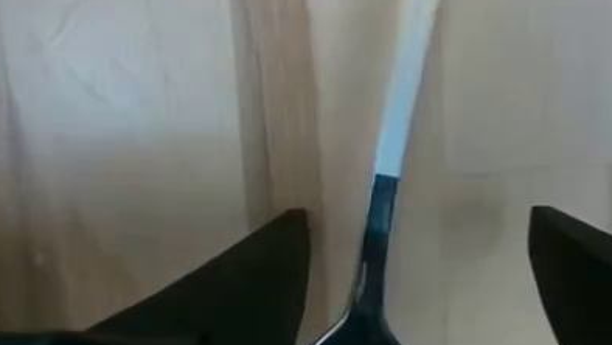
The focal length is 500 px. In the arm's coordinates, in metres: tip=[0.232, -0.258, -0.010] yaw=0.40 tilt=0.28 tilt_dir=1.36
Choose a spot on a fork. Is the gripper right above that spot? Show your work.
Fork: pixel (384, 224)
Where the gripper would land: (413, 229)
Error right in the picture ≈ -0.007 m
Error up in the picture ≈ 0.002 m
Picture right, in the arm's axes = (cos(yaw), sin(yaw)) = (cos(0.40), sin(0.40)) = (0.921, 0.389)
Picture up, in the arm's axes = (-sin(yaw), cos(yaw)) = (-0.389, 0.921)
Move = error right × picture right + error up × picture up = -0.007 × (0.921, 0.389) + 0.002 × (-0.389, 0.921) = (-0.007, -0.001) m
Goal = tip + move = (0.232, -0.258) + (-0.007, -0.001) = (0.225, -0.259) m
Distance to move = √((-0.007)² + (-0.001)²) = 0.007 m
Lined up (within 0.02 m)? 0.007 < 0.02, so yes
